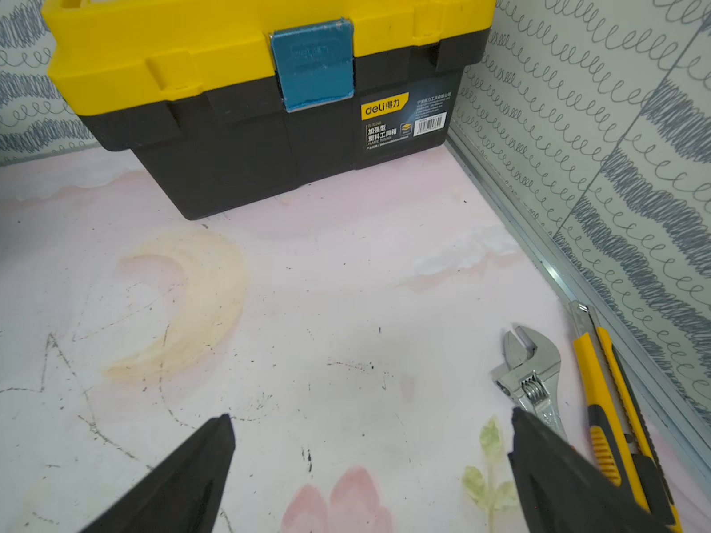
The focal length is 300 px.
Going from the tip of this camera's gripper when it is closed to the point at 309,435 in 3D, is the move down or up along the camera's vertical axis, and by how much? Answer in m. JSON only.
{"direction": "down", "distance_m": 0.067}

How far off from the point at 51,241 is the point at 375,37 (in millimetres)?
385

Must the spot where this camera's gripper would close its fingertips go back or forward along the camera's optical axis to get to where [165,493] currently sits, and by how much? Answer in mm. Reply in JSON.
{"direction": "back", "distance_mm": 25}

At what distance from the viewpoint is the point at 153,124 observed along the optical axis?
0.235 m

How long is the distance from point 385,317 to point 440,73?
239 millimetres

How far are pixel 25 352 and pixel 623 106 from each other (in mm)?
548

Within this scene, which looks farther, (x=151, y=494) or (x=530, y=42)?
(x=530, y=42)

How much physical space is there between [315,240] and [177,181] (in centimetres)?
14.0

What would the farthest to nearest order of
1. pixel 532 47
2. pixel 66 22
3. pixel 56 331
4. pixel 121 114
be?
pixel 532 47, pixel 56 331, pixel 121 114, pixel 66 22

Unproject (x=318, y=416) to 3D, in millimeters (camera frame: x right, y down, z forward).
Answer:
(-27, 106, 229)

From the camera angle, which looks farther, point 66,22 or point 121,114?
point 121,114

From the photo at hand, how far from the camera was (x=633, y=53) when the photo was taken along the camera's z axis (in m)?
0.227

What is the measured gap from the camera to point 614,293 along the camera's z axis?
0.971ft

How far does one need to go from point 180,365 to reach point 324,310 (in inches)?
4.93

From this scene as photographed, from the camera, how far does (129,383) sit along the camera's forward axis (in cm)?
25.0

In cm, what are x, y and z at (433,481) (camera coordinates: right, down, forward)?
(5.3, 13.7, 20.4)

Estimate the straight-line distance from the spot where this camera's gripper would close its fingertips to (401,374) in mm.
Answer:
153

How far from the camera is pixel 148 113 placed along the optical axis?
227 millimetres

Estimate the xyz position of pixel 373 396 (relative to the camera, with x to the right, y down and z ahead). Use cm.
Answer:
(1.5, 9.4, 23.5)

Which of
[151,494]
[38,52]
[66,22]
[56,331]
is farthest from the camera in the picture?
[38,52]

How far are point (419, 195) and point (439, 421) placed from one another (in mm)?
222

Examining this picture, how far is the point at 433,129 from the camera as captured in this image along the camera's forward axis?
35.8 cm

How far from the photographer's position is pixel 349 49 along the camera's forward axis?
244 mm

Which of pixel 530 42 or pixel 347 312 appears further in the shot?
pixel 530 42

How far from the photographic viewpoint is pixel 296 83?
0.248 meters

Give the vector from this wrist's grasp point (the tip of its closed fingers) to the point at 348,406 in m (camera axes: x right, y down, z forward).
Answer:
(-0.009, 0.051, 0.136)

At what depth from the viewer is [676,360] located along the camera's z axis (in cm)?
25.5
